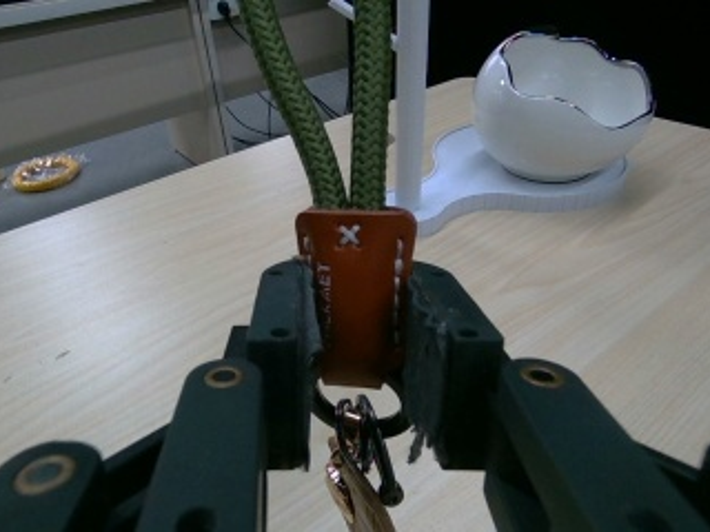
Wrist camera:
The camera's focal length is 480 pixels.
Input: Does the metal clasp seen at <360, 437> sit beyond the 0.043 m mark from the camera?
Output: Yes
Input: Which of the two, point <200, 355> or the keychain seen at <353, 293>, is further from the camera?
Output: Point <200, 355>
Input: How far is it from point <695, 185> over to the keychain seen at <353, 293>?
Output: 0.446 m
